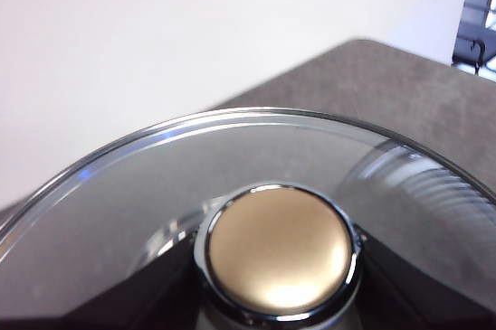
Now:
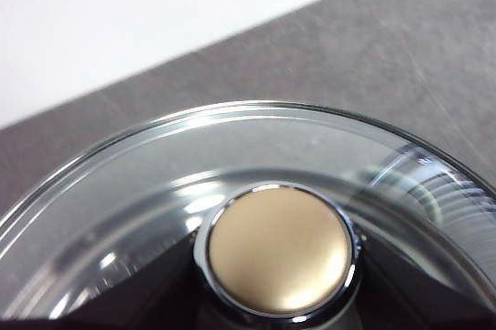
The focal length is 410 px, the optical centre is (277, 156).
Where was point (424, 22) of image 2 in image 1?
[370, 84]
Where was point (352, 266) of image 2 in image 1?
moved
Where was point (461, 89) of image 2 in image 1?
hidden
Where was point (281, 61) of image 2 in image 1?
hidden
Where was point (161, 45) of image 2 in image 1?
[179, 110]
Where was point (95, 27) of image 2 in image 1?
[135, 102]
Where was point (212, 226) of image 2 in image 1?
moved
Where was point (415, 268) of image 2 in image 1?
on the gripper
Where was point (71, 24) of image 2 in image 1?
[120, 102]
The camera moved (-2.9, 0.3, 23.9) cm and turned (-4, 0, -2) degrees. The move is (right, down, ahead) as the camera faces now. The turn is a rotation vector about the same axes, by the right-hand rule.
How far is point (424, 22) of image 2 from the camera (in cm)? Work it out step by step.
In image 1: (370, 84)
Lens distortion: small
Without the rotation = (370, 84) rotated by (4, 0, 2) degrees = (374, 57)
Parallax in x = 374 - 424 = -50 px
Pixels from centre = 374 - 277 = 97 px
Depth = (focal length * move right - pixels from centre * move ahead) / parallax = (410 * (-2.9) - 97 * 23.9) / (-50) = (-1189 - 2318.3) / (-50) = -3507.3 / (-50) = 70.1 cm
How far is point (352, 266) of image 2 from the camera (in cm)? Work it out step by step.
In image 1: it moved, so can't triangulate
Estimated depth ≈ 10.2 cm
